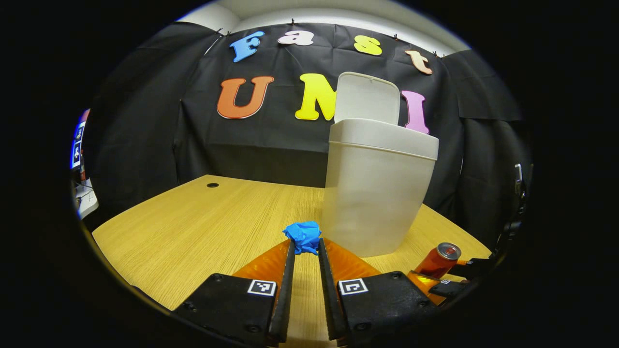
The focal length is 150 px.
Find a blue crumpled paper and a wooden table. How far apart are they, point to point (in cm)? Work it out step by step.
Blue crumpled paper: pixel (302, 236), depth ≈ 13.6 cm
Wooden table: pixel (193, 227), depth ≈ 26.6 cm
Gap in the image plane ≈ 26.5 cm
Depth gap = 26.6 − 13.6 = 13.0 cm
Straight-line distance = √(gap in the image plane² + depth gap²) = √(26.5² + 13.0²) = 29.5 cm
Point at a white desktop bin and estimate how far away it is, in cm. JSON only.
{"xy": [377, 193], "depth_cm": 21.0}
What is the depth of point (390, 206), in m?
0.218
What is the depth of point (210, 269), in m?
0.174
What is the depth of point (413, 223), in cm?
37.9
